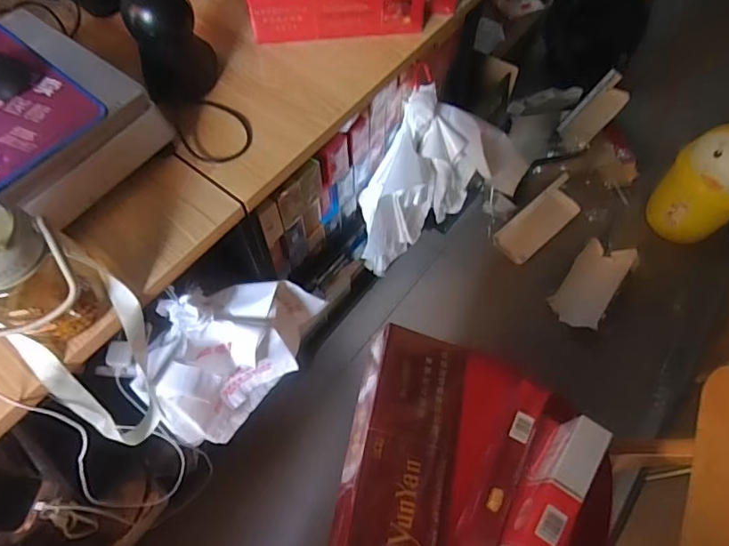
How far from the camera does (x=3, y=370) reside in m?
0.579

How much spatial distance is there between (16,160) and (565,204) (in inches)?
59.73

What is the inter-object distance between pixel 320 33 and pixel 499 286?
1.029m

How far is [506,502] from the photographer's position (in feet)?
2.525

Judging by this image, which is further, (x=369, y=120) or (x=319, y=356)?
(x=319, y=356)

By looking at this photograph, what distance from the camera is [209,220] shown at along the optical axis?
2.162 feet

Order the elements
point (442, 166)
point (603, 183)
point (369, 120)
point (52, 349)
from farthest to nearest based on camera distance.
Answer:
1. point (603, 183)
2. point (442, 166)
3. point (369, 120)
4. point (52, 349)

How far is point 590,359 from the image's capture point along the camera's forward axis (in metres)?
1.398

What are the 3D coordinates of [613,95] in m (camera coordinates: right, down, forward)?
(0.876, -0.623, 1.761)

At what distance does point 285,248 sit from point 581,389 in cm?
94.9

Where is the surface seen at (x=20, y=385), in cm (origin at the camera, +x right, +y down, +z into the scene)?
(-37.8, 12.4, 56.6)

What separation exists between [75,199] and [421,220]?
0.794m

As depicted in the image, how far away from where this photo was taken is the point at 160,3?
67.5 centimetres

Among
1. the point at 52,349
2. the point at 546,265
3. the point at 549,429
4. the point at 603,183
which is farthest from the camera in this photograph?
the point at 603,183

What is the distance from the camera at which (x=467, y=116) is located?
1.046 meters

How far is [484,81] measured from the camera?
130.4 centimetres

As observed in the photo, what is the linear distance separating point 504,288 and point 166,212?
3.838ft

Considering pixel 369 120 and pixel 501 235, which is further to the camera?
pixel 501 235

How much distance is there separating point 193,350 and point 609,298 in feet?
3.851

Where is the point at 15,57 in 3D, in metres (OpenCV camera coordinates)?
(-0.428, -0.265, 0.633)

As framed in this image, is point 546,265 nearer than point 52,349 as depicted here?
No

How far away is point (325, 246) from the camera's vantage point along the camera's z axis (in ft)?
3.480

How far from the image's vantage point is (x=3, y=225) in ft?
1.524
